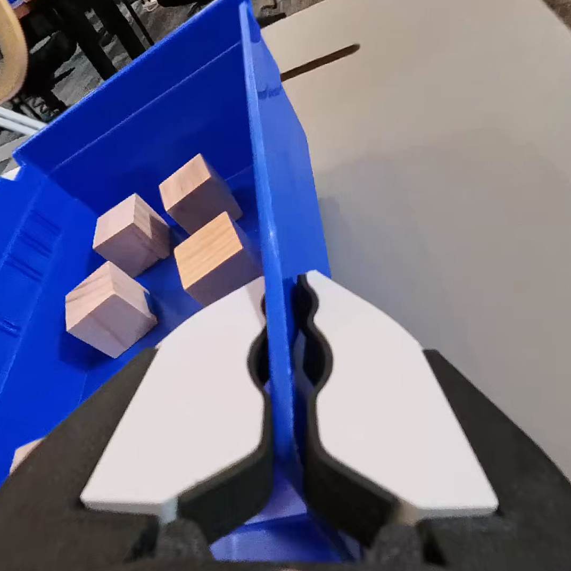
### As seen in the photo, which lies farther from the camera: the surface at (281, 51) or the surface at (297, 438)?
surface at (281, 51)

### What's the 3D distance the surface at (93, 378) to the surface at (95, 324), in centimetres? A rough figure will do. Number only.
5

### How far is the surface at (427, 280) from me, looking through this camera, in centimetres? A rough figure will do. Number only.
24

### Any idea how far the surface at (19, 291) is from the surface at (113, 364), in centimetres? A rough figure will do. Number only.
8

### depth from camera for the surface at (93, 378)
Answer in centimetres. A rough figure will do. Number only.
29

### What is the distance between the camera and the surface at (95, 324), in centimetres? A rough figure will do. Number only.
26

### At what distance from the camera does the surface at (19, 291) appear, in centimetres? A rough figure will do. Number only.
28

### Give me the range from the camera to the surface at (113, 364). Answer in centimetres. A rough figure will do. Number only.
28

